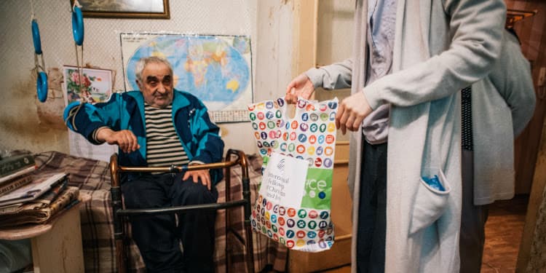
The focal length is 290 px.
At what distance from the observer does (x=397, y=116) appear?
0.72 m

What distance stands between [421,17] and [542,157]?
0.69 m

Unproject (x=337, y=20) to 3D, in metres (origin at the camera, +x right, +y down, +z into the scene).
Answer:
(0.40, -0.72, 1.79)

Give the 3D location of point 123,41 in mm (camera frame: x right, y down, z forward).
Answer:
(-1145, -730, 2209)

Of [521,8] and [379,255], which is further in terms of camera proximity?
[521,8]

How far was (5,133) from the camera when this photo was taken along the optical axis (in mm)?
2156

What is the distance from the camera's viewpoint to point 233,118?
98.5 inches

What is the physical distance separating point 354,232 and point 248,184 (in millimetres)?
515

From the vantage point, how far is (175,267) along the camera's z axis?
1.36m

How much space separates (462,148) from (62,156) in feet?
7.90

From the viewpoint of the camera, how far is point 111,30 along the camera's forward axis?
2.18m

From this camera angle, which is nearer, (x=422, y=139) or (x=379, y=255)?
(x=422, y=139)

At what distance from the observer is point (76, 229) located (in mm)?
1284

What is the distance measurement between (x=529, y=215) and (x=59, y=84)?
111 inches

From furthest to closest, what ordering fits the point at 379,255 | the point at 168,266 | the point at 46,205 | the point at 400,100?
the point at 168,266 → the point at 46,205 → the point at 379,255 → the point at 400,100

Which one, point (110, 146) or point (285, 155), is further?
point (110, 146)

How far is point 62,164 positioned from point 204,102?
109cm

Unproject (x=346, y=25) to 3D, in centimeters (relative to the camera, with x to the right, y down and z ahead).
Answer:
(46, -70, 181)

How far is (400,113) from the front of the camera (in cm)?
72

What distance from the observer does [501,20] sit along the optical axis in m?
0.63

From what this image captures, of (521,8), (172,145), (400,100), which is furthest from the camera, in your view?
(521,8)

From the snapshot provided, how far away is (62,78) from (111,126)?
93 centimetres

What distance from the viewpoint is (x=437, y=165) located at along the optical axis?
28.1 inches
